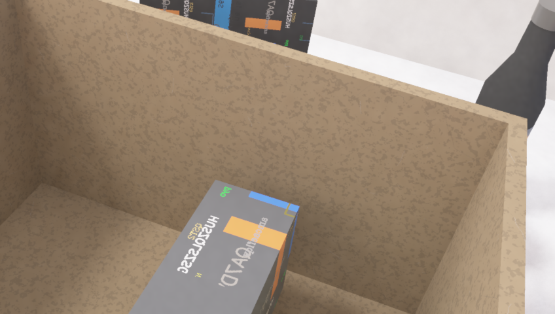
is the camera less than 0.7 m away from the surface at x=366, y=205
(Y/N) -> Y
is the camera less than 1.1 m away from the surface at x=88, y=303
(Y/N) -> Y
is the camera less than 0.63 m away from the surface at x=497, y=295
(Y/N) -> Y
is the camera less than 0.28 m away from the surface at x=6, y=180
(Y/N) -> N
